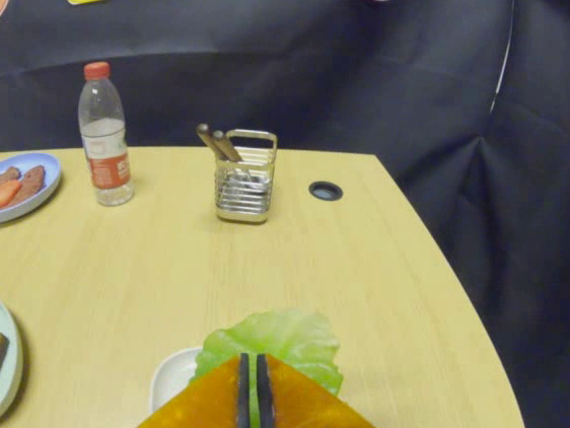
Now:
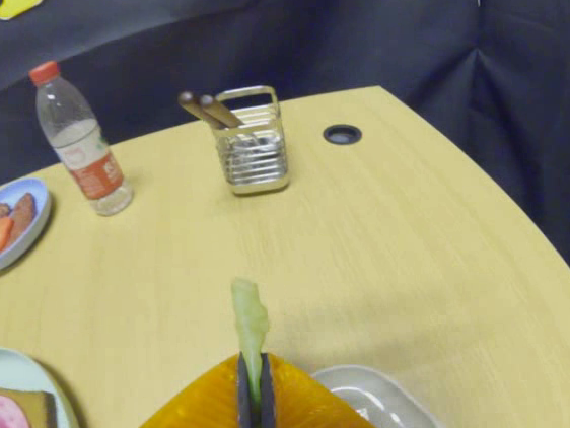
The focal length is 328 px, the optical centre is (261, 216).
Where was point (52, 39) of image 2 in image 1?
[106, 35]
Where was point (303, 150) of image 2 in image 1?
[287, 196]
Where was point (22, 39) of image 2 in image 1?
[81, 27]
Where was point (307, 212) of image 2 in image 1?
[274, 246]
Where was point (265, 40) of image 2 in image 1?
[289, 90]
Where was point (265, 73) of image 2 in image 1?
[275, 120]
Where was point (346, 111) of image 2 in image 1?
[336, 171]
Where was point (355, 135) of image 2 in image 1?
[337, 194]
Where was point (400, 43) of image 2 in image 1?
[409, 118]
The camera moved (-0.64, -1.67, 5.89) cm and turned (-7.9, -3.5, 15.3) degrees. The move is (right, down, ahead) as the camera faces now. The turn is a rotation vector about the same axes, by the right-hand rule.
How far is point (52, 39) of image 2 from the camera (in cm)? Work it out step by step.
Same point in image 1: (106, 35)
Lens distortion: too large to triangulate
Depth ≈ 45.4 cm
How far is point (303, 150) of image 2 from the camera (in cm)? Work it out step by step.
Same point in image 1: (287, 196)
Lens distortion: too large to triangulate
Depth ≈ 44.1 cm
